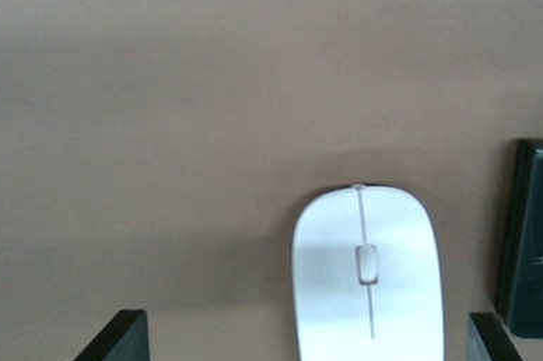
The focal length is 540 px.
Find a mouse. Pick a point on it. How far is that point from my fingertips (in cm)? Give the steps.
Where the fingertips would meet: pixel (307, 342), depth ≈ 16.4 cm
Mouse: pixel (367, 263), depth ≈ 20.4 cm
Forward = object depth − fingertip depth = 20.4 − 16.4 = 4.0 cm
Right of the fingertips ≈ 2.0 cm
Down from the fingertips ≈ -1.5 cm
Straight-line distance = √(forward² + right² + down²) = √(4.0² + 2.0² + (-1.5)²) = 4.7 cm
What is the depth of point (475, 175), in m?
0.221
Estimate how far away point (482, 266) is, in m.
0.232
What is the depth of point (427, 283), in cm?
20.8
